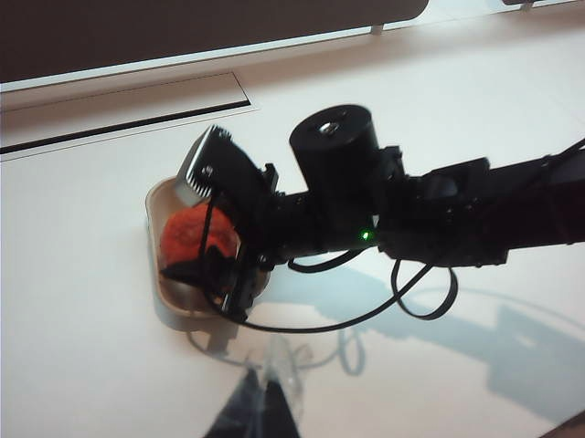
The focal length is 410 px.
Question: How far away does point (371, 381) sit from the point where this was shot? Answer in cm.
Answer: That's 42cm.

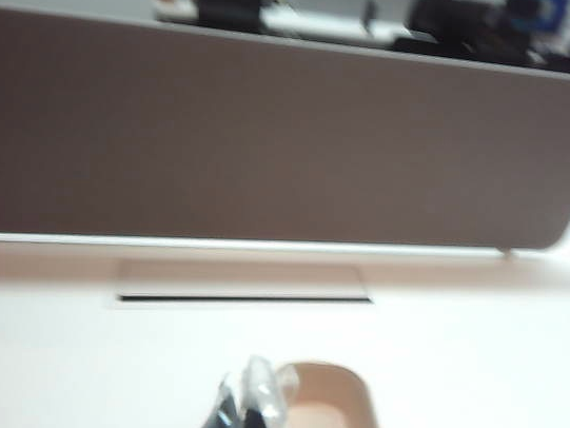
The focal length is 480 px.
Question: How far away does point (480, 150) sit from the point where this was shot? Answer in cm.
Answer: That's 77cm.

